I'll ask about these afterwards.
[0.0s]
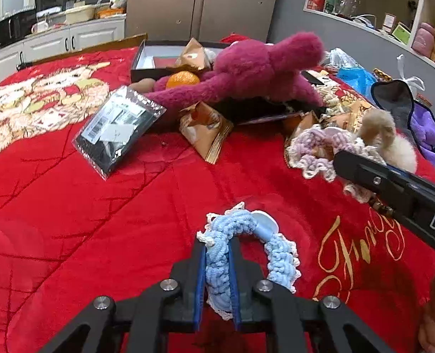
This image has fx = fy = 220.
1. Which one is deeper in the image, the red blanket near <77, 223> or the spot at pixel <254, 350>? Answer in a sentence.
Of the spot at pixel <254, 350> and the red blanket near <77, 223>, the one sitting further away is the red blanket near <77, 223>.
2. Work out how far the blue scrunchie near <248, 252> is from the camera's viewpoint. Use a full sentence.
The distance from the camera to the blue scrunchie near <248, 252> comes out to 13 centimeters.
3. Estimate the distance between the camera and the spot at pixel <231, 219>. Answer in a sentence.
Relative to the camera, the spot at pixel <231, 219> sits at a depth of 13 centimeters.
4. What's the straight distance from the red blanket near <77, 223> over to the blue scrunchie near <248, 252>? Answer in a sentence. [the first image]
The distance of the red blanket near <77, 223> from the blue scrunchie near <248, 252> is about 12 centimeters.
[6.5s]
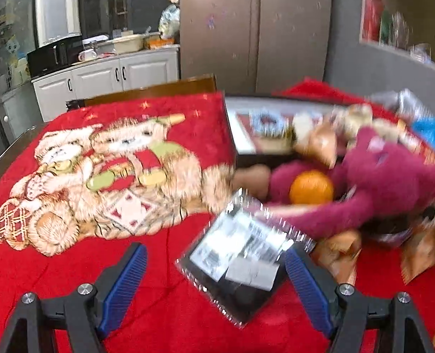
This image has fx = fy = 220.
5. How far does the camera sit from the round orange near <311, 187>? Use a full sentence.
The distance from the camera to the round orange near <311, 187> comes out to 17 centimeters.
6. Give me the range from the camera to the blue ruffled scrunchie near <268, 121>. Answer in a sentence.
From the lens, the blue ruffled scrunchie near <268, 121> is about 33 centimeters away.
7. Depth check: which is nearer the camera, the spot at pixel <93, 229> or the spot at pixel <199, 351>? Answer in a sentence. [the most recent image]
Of the spot at pixel <93, 229> and the spot at pixel <199, 351>, nearest the camera position is the spot at pixel <199, 351>.
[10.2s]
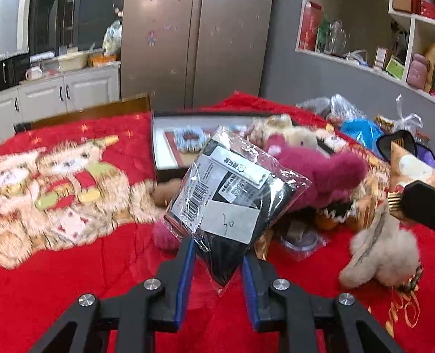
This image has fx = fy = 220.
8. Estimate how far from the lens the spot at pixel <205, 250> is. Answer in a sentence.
The spot at pixel <205, 250> has a depth from the camera of 12 centimeters.
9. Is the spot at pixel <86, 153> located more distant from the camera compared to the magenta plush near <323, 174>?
Yep.
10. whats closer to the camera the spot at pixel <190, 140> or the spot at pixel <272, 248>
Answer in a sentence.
Of the two, the spot at pixel <190, 140> and the spot at pixel <272, 248>, the one nearest the camera is the spot at pixel <272, 248>.
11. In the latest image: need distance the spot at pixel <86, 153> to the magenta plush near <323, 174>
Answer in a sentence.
As the crow flies, the spot at pixel <86, 153> to the magenta plush near <323, 174> is 36 centimeters.
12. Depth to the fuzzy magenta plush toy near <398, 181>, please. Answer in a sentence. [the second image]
Relative to the camera, the fuzzy magenta plush toy near <398, 181> sits at a depth of 12 centimeters.
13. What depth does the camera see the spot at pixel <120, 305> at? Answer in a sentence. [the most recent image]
Seen from the camera, the spot at pixel <120, 305> lies at a depth of 7 centimeters.
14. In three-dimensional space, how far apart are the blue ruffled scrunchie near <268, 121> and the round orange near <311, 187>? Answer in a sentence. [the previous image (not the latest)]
The distance from the blue ruffled scrunchie near <268, 121> to the round orange near <311, 187> is 18 centimeters.
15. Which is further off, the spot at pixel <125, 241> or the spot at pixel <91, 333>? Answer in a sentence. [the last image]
Of the spot at pixel <125, 241> and the spot at pixel <91, 333>, the one farther from the camera is the spot at pixel <125, 241>.
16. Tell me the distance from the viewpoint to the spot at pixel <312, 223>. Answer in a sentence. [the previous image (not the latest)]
Seen from the camera, the spot at pixel <312, 223> lies at a depth of 15 centimeters.
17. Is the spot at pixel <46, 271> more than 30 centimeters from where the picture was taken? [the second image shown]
Nope.
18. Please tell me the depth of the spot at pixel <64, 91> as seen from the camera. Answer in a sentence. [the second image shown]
The distance from the camera to the spot at pixel <64, 91> is 139 centimeters.
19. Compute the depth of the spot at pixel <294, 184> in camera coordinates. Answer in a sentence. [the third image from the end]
Seen from the camera, the spot at pixel <294, 184> lies at a depth of 18 centimeters.
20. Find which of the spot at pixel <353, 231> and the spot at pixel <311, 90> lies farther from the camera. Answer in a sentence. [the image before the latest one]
Of the spot at pixel <353, 231> and the spot at pixel <311, 90>, the camera is farther from the spot at pixel <311, 90>.
